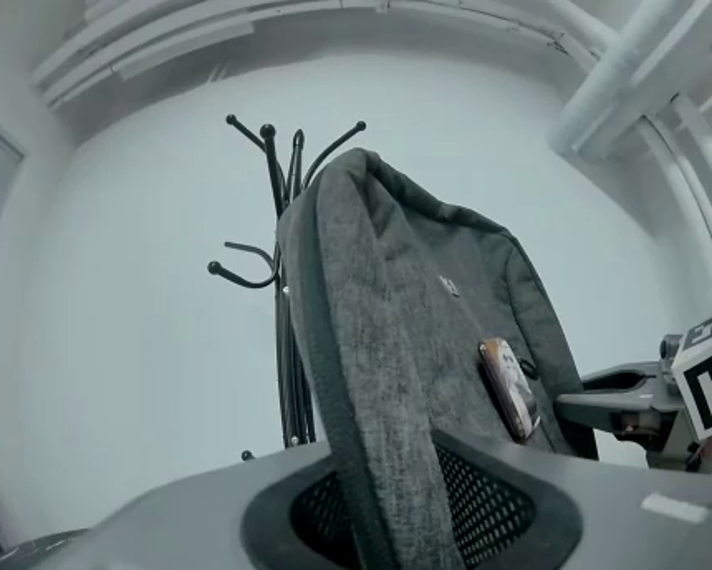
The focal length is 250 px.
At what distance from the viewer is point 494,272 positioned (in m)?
0.25

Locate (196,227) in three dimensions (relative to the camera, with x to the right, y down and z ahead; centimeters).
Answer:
(-53.1, -19.4, 78.7)

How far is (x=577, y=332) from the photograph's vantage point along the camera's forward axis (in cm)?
61.9

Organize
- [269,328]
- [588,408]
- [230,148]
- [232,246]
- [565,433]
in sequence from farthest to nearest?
[230,148] → [269,328] → [232,246] → [565,433] → [588,408]

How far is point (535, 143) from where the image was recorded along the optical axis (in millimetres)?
892

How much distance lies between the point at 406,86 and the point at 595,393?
1339mm

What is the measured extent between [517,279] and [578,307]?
706mm

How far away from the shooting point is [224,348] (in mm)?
646

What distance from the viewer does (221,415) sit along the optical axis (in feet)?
1.94

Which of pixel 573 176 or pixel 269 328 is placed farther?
pixel 573 176

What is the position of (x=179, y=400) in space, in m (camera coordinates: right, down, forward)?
(-0.508, 0.304, 0.609)

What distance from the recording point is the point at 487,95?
100.1cm

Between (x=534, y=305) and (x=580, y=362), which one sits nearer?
(x=534, y=305)

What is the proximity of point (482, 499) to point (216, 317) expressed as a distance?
2.475ft

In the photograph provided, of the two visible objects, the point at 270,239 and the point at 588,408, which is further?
the point at 270,239

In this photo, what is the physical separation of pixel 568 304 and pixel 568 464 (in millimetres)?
884

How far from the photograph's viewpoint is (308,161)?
86.3cm

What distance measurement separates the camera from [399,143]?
2.874ft

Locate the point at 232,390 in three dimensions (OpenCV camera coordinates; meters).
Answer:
(-0.334, 0.267, 0.612)

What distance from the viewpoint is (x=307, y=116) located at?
3.104 ft

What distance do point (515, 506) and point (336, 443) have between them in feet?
0.21

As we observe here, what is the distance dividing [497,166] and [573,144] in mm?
570

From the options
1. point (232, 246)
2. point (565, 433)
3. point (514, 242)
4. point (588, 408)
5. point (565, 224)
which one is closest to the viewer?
point (588, 408)
